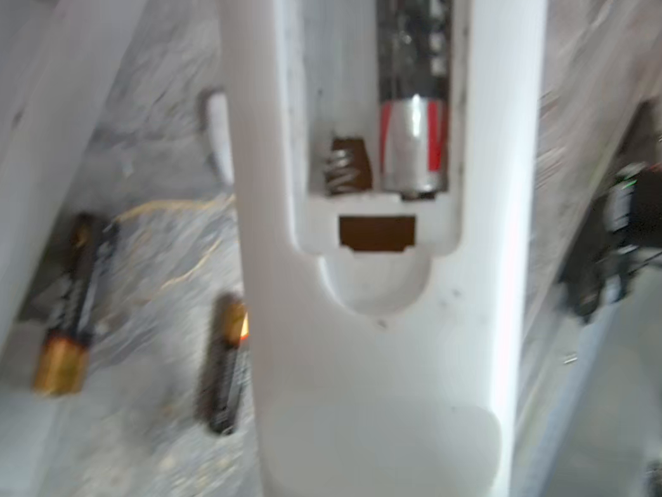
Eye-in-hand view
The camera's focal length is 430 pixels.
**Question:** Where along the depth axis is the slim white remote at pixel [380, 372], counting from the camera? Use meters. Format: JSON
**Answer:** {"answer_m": 0.07}

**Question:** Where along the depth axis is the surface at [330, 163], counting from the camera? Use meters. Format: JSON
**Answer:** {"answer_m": 0.07}

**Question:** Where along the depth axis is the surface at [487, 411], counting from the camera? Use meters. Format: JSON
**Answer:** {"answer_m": 0.07}

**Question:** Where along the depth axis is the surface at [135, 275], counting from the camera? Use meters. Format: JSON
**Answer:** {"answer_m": 0.13}

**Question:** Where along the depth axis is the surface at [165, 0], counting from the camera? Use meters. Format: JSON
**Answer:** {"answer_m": 0.13}

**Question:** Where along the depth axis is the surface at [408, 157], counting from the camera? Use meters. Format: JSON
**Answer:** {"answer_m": 0.07}

